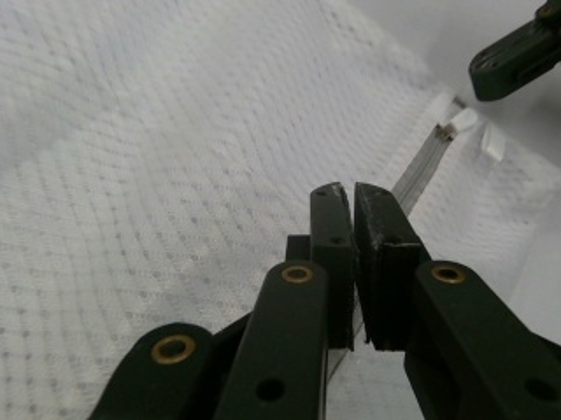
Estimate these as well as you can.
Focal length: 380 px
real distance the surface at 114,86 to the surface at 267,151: 7.1 cm
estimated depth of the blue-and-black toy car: Not in frame
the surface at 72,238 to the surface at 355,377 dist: 11.4 cm
